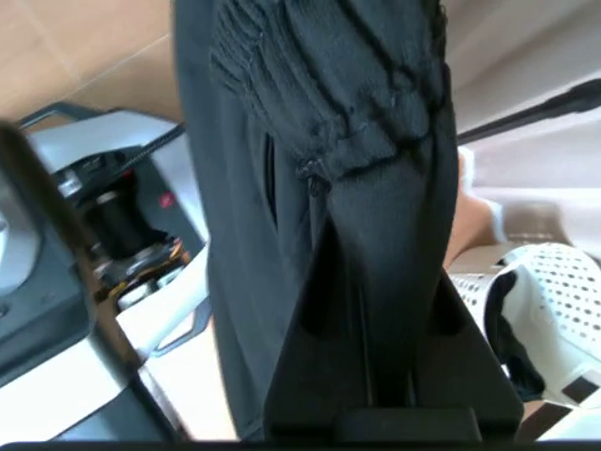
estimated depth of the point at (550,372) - 1063 mm.
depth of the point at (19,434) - 314 mm.
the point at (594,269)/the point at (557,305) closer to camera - The point at (594,269).
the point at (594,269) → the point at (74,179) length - 1247 mm.
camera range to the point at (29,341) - 330 mm.
